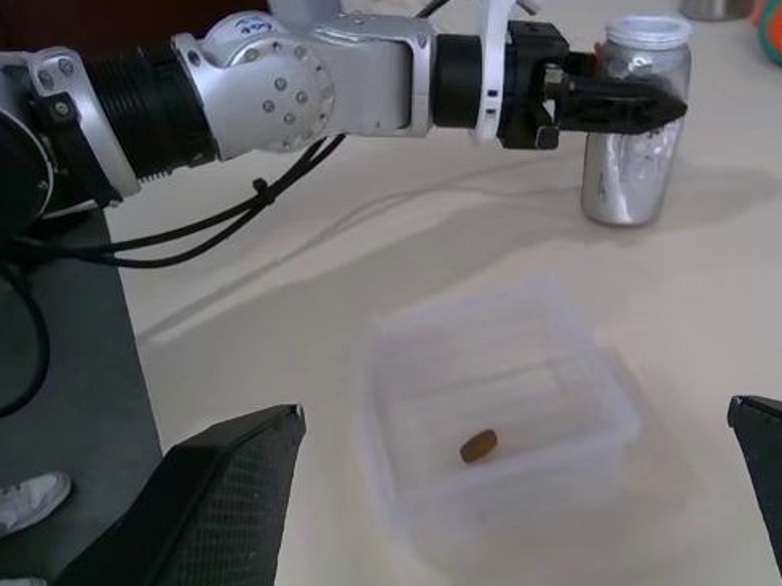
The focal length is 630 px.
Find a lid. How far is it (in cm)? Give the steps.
Position in the image: (661, 31)
Endpoints: (607, 33), (690, 33)
Apparent size = 690 − 607 = 83 px
Real size ≈ 4.3 cm
Distance from the camera = focal length × real size ÷ apparent size = 630 × 4.3 ÷ 83 = 32.6 cm
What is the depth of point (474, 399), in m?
0.302
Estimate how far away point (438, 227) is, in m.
0.419
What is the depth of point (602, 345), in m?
0.324
